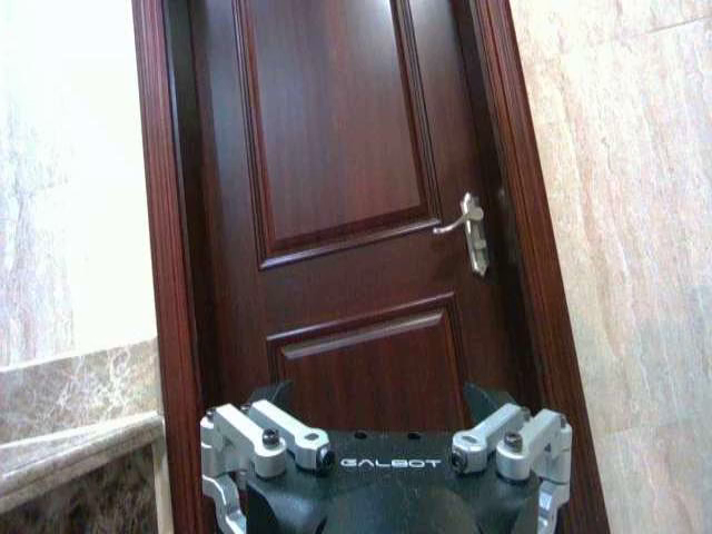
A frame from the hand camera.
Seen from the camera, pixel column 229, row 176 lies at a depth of 91 centimeters.
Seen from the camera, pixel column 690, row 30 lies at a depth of 77 centimeters.
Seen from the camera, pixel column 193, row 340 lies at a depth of 77 centimeters.
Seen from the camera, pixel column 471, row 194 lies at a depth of 87 centimeters.
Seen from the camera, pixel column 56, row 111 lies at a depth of 86 centimeters.
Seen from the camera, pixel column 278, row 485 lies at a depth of 14 centimeters.
